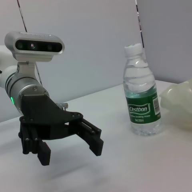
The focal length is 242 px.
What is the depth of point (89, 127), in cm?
31.9
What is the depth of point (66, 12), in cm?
83.3
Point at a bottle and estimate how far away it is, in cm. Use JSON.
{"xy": [140, 90], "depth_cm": 45.1}
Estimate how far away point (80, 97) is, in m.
0.890
